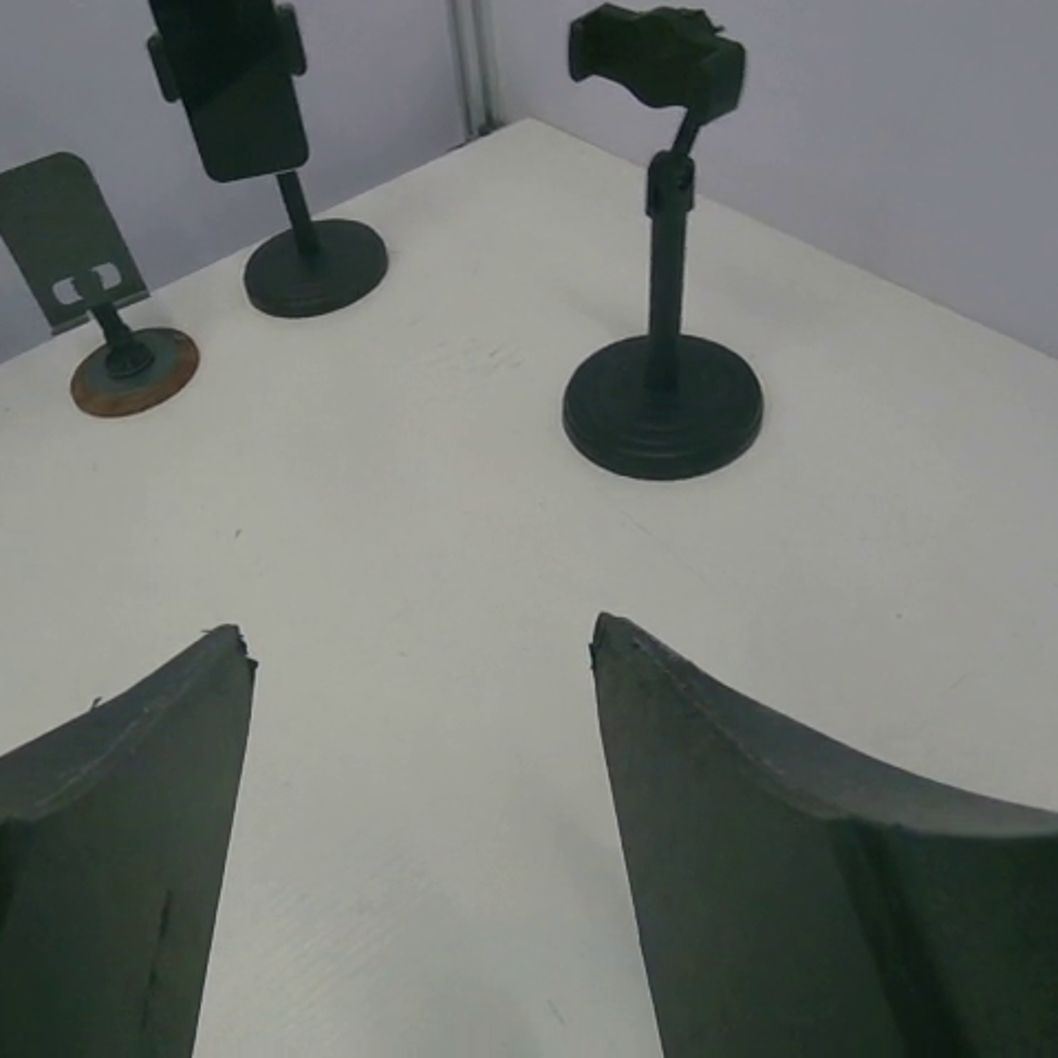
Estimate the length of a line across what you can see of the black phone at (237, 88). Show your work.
True span ≈ 7.6 cm
Endpoints: (166, 92), (294, 86)
Span in pixels = √((294 - 166)² + (92 - 86)²) = 128 px
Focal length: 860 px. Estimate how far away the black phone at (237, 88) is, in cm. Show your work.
Depth = focal length × true span / span in pixels = 860 × 7.6 / 128 = 51.1 cm
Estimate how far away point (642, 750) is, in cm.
11.8
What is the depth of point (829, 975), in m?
0.064
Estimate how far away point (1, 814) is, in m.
0.073
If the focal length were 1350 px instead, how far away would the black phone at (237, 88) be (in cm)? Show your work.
Depth = focal length × true span / span in pixels = 1350 × 7.6 / 128 = 80.2 cm
